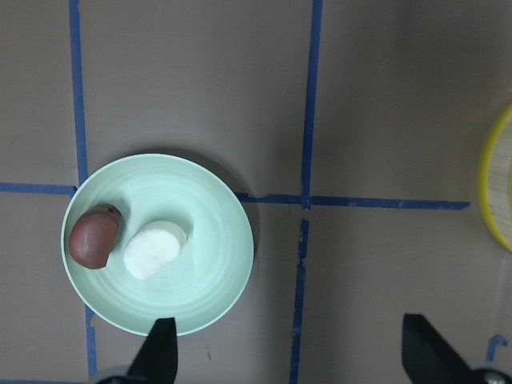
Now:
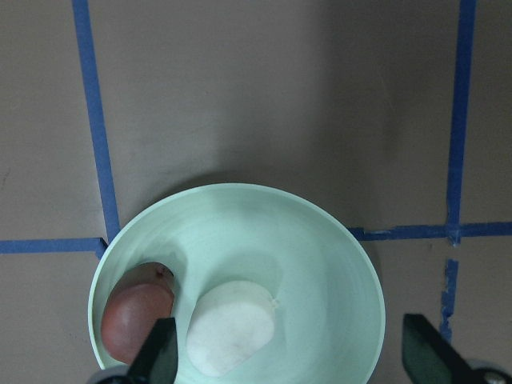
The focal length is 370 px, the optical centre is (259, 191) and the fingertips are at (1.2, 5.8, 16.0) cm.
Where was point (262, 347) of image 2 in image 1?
[172, 260]
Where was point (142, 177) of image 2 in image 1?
[105, 147]
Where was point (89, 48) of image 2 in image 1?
[78, 62]
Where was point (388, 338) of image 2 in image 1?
[264, 270]
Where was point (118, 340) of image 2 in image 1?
[79, 248]
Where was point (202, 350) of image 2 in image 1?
[133, 259]
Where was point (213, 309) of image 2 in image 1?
[142, 232]
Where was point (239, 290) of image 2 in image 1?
[161, 224]
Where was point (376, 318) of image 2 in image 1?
[250, 252]
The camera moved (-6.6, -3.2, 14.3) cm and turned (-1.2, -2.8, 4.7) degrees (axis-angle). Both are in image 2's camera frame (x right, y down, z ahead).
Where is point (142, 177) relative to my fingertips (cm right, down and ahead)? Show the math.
Same point in image 1: (105, 147)
Lens distortion: small
With the camera's turn undone = (105, 147) rotated by (1.2, 2.8, -4.7) degrees = (122, 152)
Disparity in y = 152 - 177 = -25 px
Pixels from centre = 152 - 191 = -39 px
Depth = (focal length * move down - pixels from centre * move ahead) / disparity = (370 * (-3.2) - (-39) * 14.3) / (-25) = (-1184 - (-557.7)) / (-25) = -626.3 / (-25) = 25.1 cm
Right of the camera = (x - centre x) * depth / focal length = (142 - 259) * 25.1 / 370 = -7.9 cm
Down from the camera = (y - centre y) * depth / focal length = (177 - 191) * 25.1 / 370 = -0.9 cm
From the fingertips = (right, down, depth) - fingertips = (-7.9, -0.9, 25.1) - (1.2, 5.8, 16.0) = (-9.1, -6.7, 9.1) cm
If I closed now, would that point be between the fingertips? no
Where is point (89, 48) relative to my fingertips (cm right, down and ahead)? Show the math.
Same point in image 1: (78, 62)
Lens distortion: small
With the camera's turn undone = (78, 62) rotated by (1.2, 2.8, -4.7) degrees = (89, 71)
Disparity in y = 71 - 48 = 23 px
Pixels from centre = 71 - 191 = -120 px
Depth = (focal length * move down - pixels from centre * move ahead) / disparity = (370 * (-3.2) - (-120) * 14.3) / 23 = (-1184 - (-1716)) / 23 = 532 / 23 = 23.1 cm
Right of the camera = (x - centre x) * depth / focal length = (89 - 259) * 23.1 / 370 = -10.6 cm
Down from the camera = (y - centre y) * depth / focal length = (48 - 191) * 23.1 / 370 = -8.9 cm
From the fingertips = (right, down, depth) - fingertips = (-10.6, -8.9, 23.1) - (1.2, 5.8, 16.0) = (-11.8, -14.7, 7.1) cm
If I closed now, would that point be between the fingertips? no
